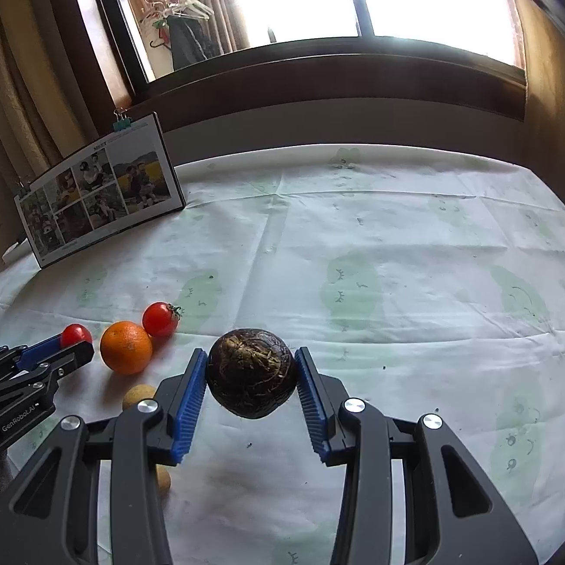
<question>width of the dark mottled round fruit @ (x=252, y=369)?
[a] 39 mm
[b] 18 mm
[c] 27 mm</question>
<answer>a</answer>
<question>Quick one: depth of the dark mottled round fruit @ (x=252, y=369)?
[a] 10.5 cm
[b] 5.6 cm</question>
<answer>a</answer>
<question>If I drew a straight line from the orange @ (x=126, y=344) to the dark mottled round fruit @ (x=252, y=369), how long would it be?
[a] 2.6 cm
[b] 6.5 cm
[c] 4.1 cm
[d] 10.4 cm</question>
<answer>d</answer>
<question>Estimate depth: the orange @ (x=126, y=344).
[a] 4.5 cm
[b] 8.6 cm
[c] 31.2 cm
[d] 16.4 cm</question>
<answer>d</answer>
